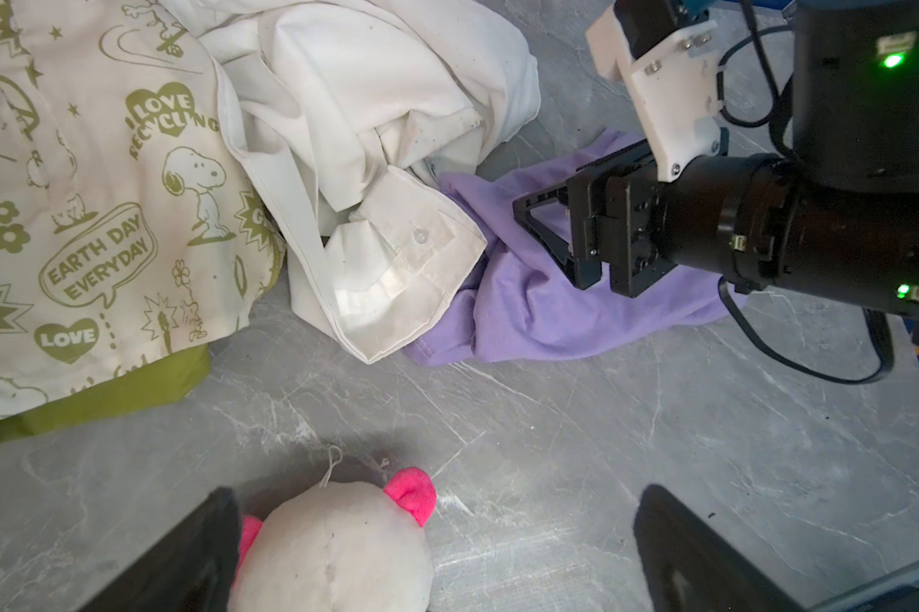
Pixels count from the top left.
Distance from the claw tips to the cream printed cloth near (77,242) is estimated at 0.275 m.
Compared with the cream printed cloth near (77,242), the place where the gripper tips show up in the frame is lower.
